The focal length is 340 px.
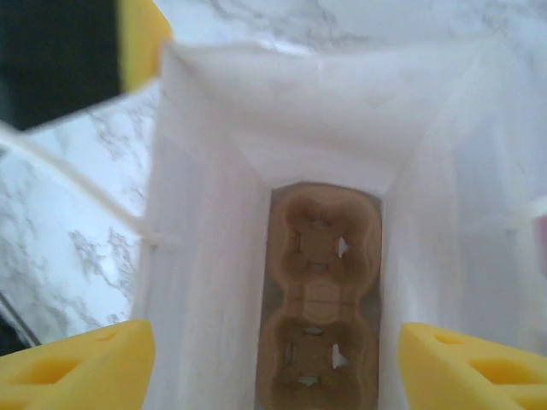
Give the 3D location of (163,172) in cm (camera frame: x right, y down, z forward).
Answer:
(-4.4, -1.4, 13.4)

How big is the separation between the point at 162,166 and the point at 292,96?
0.236 feet

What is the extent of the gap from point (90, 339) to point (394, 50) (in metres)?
0.133

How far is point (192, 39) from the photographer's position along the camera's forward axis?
44.7 cm

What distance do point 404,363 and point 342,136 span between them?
146 mm

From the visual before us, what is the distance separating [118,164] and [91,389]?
40.6 centimetres

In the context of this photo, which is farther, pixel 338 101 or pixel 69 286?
pixel 69 286

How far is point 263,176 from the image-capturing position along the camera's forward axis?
0.289 meters

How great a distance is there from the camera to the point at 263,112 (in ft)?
0.598

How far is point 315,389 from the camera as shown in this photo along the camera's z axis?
1.040 ft

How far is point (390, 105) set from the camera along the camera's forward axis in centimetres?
16.3

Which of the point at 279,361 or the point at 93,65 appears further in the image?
the point at 279,361

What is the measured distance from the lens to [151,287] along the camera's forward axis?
129mm

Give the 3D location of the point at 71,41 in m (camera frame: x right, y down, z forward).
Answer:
(-0.056, -0.046, 0.093)

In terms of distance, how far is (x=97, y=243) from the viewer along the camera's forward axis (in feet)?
1.339

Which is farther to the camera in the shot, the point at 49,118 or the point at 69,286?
the point at 69,286

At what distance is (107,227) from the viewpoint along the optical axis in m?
0.410

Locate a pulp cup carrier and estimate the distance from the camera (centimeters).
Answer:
(320, 291), 30.7 centimeters
